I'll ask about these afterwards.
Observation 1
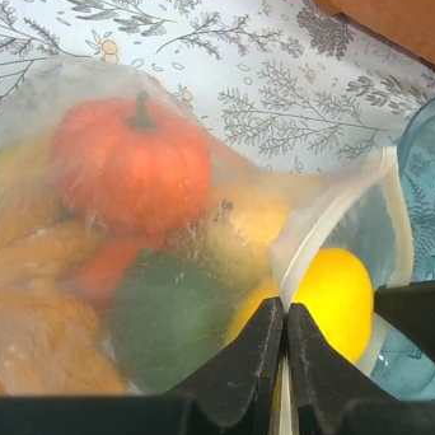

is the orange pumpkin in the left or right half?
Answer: Left.
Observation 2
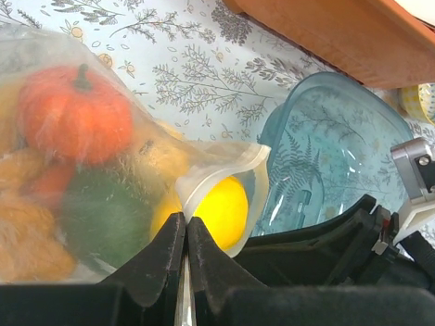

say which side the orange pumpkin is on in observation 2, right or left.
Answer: Left.
